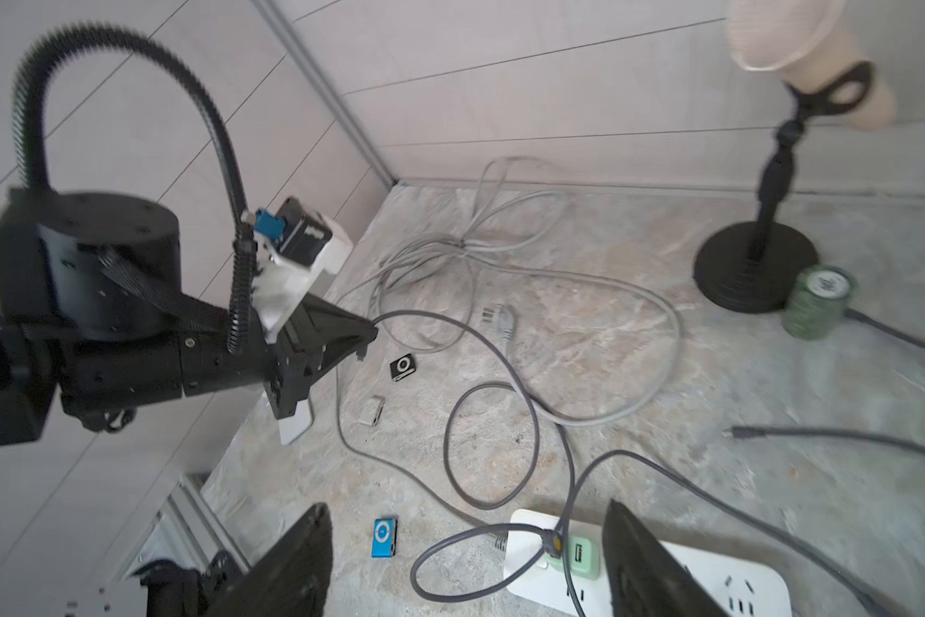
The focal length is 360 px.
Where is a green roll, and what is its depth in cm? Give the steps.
Location: (816, 303)
Edge pixels: (806, 339), (830, 266)
Size in pixels = sqrt((830 - 806)^2 + (339 - 266)^2) = 77 px
Physical size: about 7.2 cm
Depth = focal length * physical size / size in pixels = 360 * 7.2 / 77 = 33.7 cm
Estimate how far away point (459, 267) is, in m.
0.648
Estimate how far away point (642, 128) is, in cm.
49.0
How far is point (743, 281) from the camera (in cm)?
41.6
